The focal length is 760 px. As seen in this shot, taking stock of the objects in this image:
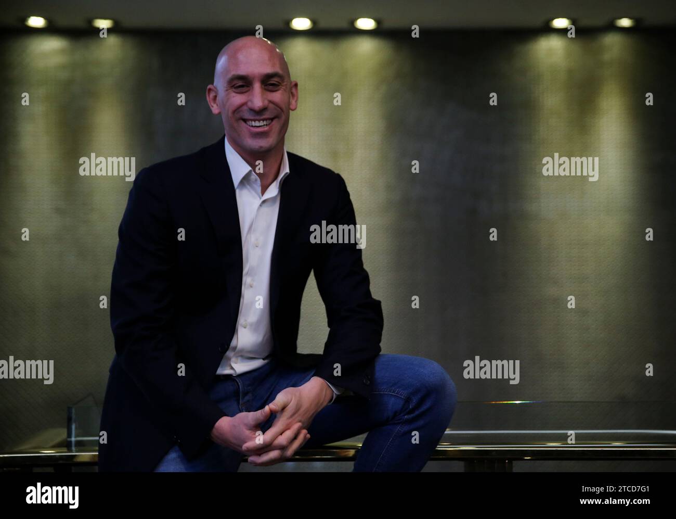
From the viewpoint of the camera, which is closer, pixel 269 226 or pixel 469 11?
pixel 269 226

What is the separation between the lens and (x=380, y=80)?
138 inches

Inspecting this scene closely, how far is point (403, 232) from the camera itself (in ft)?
11.5

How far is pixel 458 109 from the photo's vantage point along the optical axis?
3.49 meters

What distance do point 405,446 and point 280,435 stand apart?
0.83 feet

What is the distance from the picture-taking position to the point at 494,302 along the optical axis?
3508mm

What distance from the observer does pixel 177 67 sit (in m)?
3.47

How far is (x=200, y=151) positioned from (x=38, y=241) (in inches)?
84.1

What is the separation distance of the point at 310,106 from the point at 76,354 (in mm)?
1575

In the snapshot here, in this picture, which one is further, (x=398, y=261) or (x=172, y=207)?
(x=398, y=261)

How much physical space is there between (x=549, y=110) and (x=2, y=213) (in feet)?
8.40

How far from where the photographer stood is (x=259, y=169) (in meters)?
1.66

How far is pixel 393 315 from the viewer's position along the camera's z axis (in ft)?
11.5

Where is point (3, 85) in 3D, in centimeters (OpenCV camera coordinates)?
(-154, -80, 348)

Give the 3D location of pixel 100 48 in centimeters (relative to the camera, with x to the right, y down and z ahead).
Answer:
(-109, -97, 347)

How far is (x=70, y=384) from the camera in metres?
3.49

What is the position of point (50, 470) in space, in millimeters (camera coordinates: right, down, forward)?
(-668, 490, 1761)

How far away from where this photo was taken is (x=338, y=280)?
1594 mm

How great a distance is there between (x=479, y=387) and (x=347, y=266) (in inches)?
85.6

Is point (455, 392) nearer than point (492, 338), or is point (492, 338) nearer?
point (455, 392)

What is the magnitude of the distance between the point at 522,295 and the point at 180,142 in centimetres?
173
